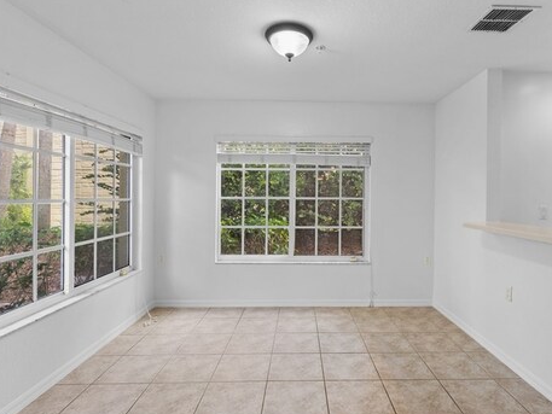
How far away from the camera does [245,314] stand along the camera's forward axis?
156 inches

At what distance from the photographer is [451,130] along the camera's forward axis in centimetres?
360

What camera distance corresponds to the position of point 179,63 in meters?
3.07

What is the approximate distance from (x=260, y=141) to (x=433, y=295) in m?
2.79

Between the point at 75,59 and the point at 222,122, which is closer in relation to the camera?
the point at 75,59

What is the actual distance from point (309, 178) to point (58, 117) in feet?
8.42

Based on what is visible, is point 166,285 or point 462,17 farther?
point 166,285

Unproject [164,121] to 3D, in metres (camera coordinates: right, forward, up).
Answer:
(-1.29, 4.26, 1.01)

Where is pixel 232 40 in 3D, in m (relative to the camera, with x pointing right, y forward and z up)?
(-0.30, 2.55, 1.20)

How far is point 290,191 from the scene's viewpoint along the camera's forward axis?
427cm

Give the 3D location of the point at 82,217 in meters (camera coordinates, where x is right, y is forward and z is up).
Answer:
(-1.62, 3.14, -0.09)

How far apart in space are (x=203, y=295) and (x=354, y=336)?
1901 mm

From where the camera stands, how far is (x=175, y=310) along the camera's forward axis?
13.6 feet

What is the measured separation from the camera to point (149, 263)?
13.7ft

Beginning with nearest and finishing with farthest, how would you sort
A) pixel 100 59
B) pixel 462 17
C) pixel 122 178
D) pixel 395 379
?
pixel 462 17, pixel 395 379, pixel 100 59, pixel 122 178

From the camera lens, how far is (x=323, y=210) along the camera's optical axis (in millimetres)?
4293

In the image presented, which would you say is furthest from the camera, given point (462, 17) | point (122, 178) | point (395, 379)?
point (122, 178)

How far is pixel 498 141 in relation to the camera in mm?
2869

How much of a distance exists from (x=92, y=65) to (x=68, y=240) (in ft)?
4.71

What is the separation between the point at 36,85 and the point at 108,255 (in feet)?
5.45

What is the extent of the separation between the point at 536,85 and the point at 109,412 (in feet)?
13.6

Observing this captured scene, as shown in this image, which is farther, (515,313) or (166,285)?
(166,285)

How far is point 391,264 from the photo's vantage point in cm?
410
